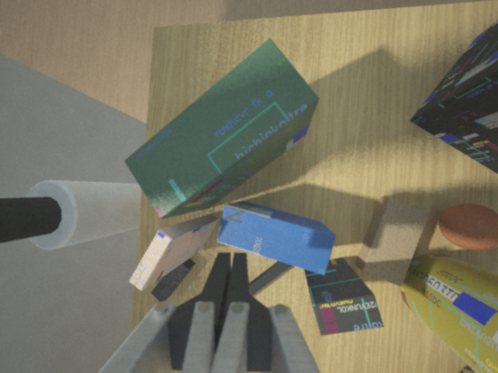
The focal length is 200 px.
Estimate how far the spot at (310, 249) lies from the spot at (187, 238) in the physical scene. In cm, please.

9.9 cm

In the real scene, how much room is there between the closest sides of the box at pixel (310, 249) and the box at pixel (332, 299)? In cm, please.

1.4 cm

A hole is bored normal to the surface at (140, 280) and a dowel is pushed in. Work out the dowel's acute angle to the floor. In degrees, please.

90 deg

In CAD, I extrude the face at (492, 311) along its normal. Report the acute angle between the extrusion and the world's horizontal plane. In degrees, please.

0 deg

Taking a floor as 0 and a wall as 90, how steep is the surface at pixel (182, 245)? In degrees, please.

90 deg

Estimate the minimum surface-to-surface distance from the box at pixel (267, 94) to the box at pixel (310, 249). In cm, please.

1.5 cm

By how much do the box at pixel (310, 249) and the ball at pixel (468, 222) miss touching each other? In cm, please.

10.1 cm

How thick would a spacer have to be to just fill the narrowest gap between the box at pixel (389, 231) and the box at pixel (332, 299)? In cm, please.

1.0 cm

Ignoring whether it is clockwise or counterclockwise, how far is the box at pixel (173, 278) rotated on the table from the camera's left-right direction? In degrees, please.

52 deg

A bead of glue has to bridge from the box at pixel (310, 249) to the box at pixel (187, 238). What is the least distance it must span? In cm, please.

2.1 cm

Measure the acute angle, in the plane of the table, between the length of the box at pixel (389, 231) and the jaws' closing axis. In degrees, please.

71 deg

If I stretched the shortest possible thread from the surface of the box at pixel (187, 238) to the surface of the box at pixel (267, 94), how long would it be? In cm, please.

0.6 cm

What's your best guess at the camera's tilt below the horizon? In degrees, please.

80 deg

